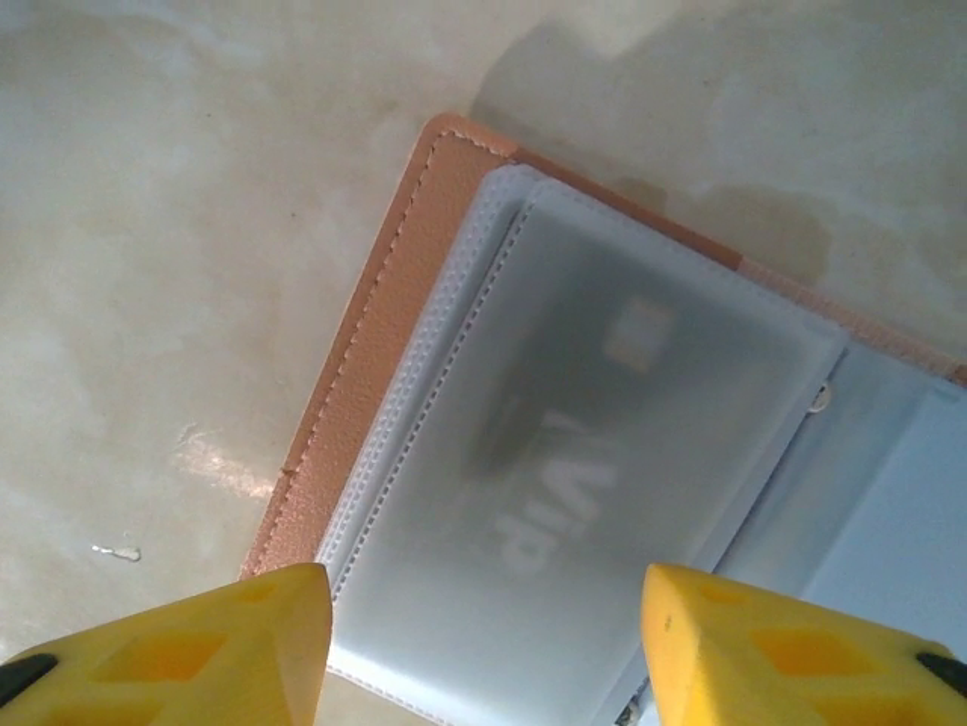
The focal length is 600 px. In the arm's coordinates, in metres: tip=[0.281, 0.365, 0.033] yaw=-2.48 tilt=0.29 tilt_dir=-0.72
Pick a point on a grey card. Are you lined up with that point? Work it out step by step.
Grey card: at (552, 483)
Spot straight below the gripper: (491, 552)
Offset right in the image ≈ 0.010 m
Offset up in the image ≈ 0.013 m
Image right, in the arm's axes = (cos(yaw), sin(yaw)) = (cos(-2.48), sin(-2.48)) = (-0.789, -0.614)
Image up, in the arm's axes = (-sin(yaw), cos(yaw)) = (0.614, -0.789)
Move = offset right × image right + offset up × image up = 0.010 × (-0.789, -0.614) + 0.013 × (0.614, -0.789) = (0.000, -0.016) m
Goal = tip + move = (0.281, 0.365) + (0.000, -0.016) = (0.281, 0.349) m
Length of the move = √(0.000² + (-0.016)²) = 0.016 m
Lined up (within 0.02 m)? 0.016 < 0.02, so yes
